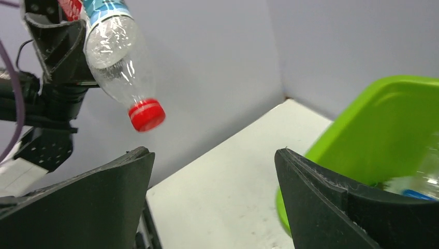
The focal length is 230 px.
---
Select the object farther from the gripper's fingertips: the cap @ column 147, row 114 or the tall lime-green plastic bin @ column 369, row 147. tall lime-green plastic bin
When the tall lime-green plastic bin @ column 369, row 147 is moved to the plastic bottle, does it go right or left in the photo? left
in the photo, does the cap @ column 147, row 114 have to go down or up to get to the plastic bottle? up
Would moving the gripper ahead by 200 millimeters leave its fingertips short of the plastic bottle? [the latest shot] no
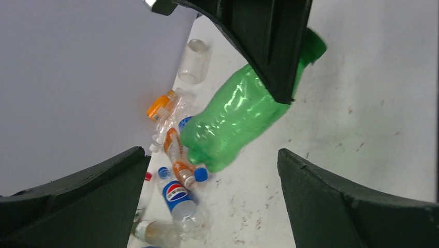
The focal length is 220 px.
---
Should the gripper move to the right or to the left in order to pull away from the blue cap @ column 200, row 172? right
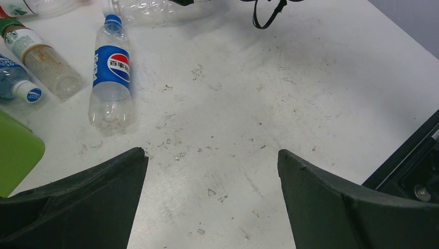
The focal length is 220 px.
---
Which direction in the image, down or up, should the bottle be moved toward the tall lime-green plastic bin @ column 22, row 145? down
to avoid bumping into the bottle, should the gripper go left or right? right
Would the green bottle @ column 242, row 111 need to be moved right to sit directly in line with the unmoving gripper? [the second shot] no
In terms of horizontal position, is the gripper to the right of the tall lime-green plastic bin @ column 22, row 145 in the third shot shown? yes
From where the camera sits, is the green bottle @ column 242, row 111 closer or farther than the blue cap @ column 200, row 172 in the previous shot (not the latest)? closer
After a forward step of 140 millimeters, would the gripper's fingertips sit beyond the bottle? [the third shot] no
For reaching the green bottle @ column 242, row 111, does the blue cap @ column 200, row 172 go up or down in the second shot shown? up
